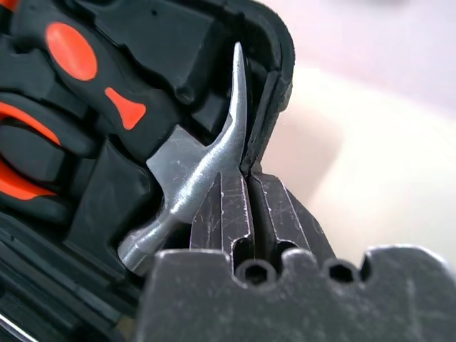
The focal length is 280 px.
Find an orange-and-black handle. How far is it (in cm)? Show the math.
Position in the image: (143, 115)
Opposite edges: (73, 90), (114, 48)
Apparent size = sqrt((114 - 73)^2 + (90 - 48)^2) = 59 px
Real size ≈ 2.1 cm
Distance = focal length * real size / apparent size = 280 * 2.1 / 59 = 10.0 cm
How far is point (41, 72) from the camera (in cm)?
10.8
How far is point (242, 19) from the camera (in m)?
0.089
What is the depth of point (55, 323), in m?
0.105
